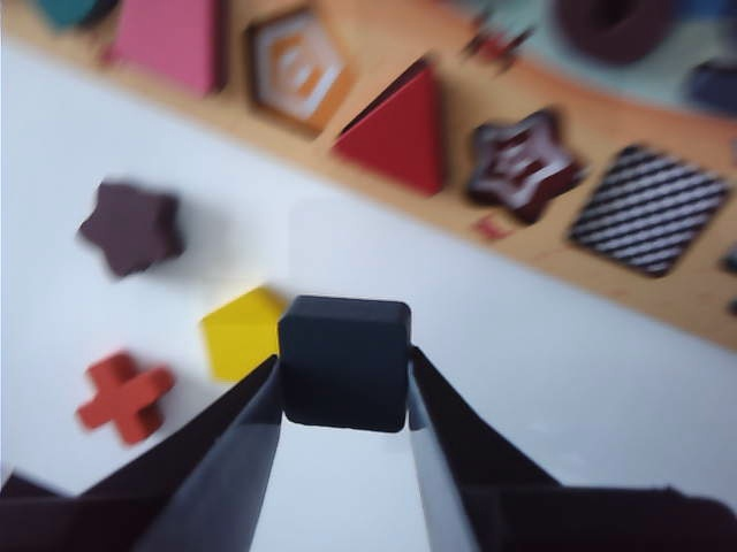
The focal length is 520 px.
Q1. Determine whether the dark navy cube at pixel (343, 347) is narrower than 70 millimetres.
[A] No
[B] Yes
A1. [B] Yes

